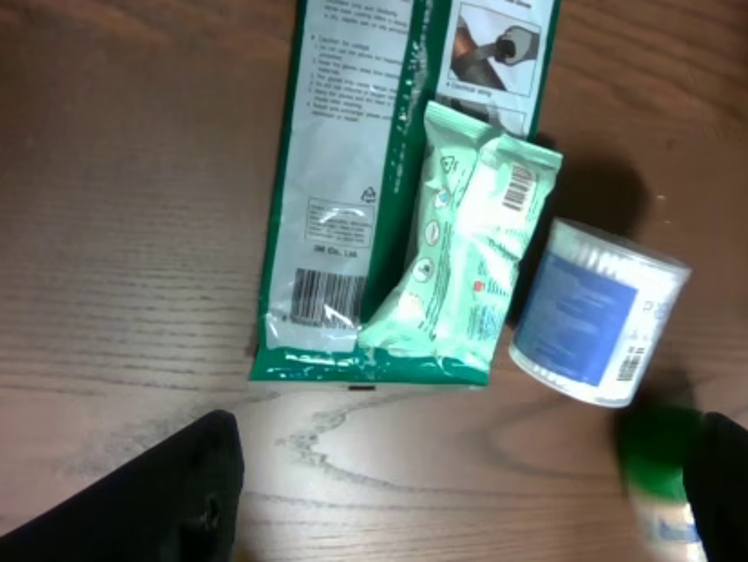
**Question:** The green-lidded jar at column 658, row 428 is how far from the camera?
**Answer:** The depth is 0.407 m.

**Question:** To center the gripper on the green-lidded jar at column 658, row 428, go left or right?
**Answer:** From what I can see, right.

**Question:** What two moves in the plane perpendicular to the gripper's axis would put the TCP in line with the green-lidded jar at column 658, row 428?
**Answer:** Go 0.139 m right and 0.226 m down.

